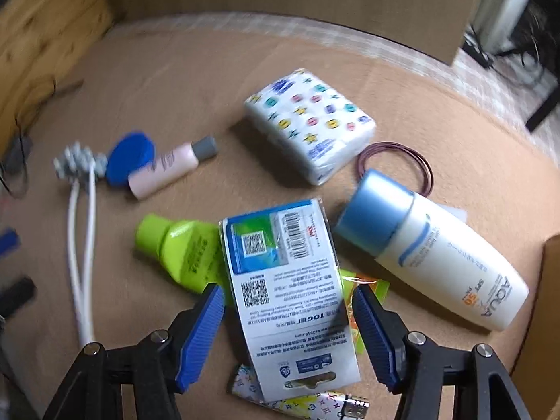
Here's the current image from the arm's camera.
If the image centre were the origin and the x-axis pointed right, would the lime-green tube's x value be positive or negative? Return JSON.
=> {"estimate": "negative"}
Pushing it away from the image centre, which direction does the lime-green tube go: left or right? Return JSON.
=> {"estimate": "left"}
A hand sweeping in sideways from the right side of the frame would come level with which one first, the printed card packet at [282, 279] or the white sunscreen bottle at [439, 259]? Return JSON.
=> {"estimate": "the white sunscreen bottle"}
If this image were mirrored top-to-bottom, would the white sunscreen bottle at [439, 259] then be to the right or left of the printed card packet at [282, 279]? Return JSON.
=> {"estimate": "right"}
